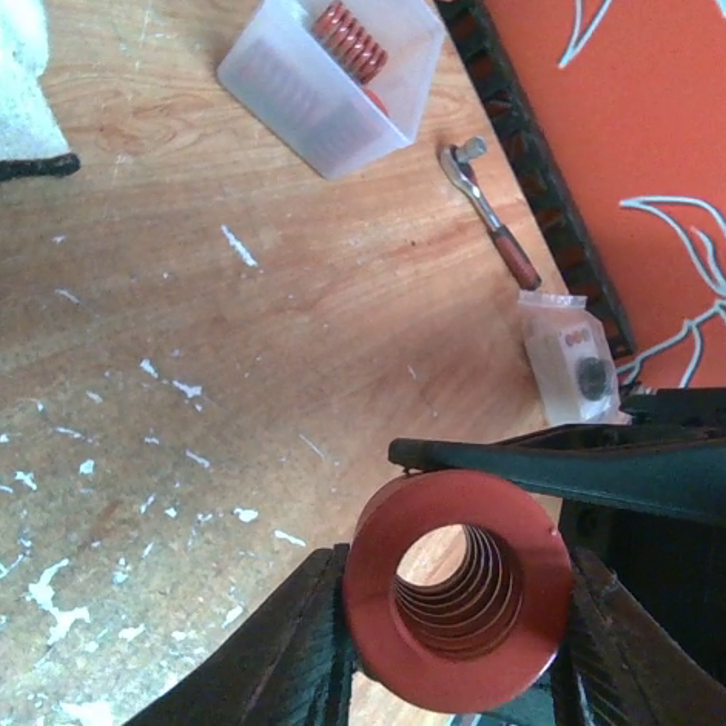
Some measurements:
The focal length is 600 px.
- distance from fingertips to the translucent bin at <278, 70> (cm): 33
